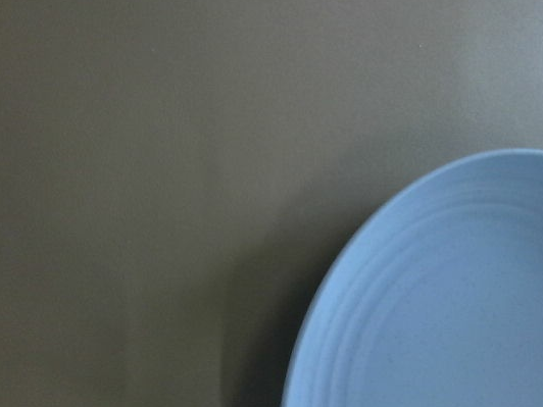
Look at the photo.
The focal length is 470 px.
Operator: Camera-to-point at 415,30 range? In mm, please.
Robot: I'd estimate 224 mm.
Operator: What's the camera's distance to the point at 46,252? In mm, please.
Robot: The point at 46,252 sits about 176 mm away.
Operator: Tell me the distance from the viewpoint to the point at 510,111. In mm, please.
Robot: Its depth is about 237 mm.
